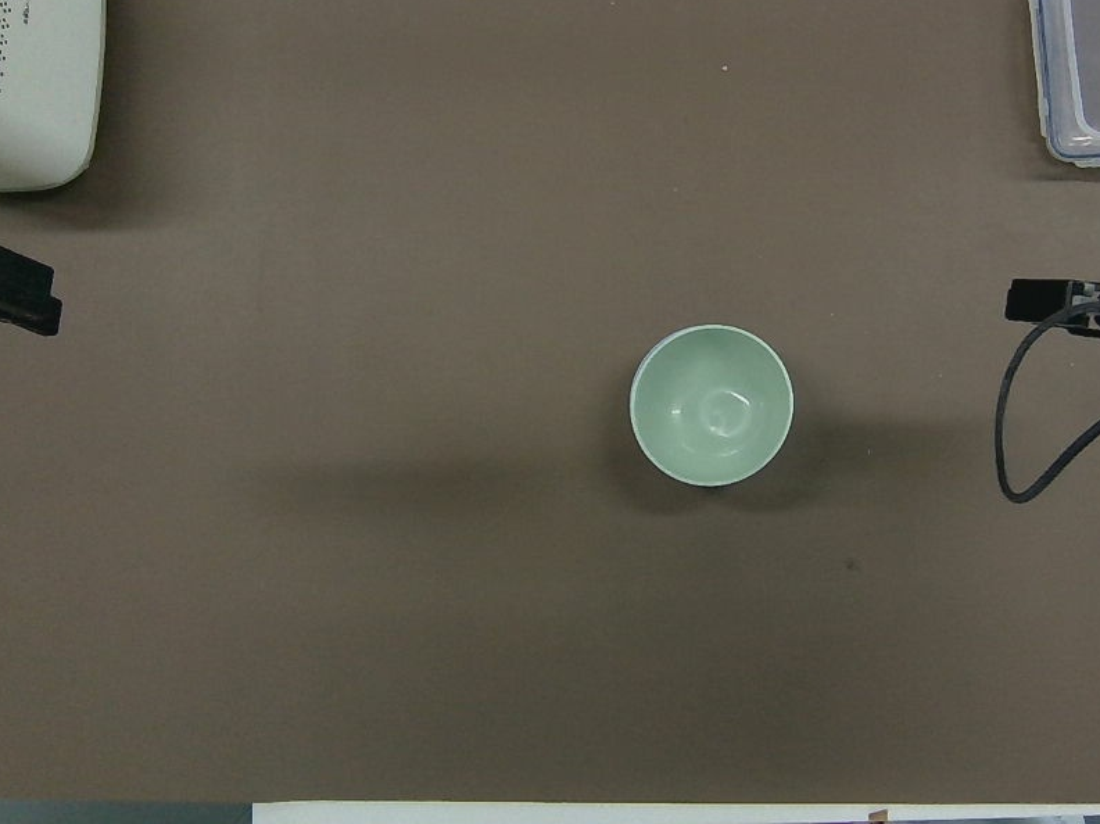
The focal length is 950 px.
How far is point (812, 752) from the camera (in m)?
0.816
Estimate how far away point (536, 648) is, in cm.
82.6
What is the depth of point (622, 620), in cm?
83.3
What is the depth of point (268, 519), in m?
0.839
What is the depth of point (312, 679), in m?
0.819
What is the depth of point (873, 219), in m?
0.871
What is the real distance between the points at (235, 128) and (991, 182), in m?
0.700
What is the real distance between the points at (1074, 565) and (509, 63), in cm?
68.4
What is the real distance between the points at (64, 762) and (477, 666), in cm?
35.9
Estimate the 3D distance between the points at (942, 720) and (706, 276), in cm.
43.6
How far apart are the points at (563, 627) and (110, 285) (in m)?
0.514
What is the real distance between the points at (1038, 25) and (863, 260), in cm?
26.9
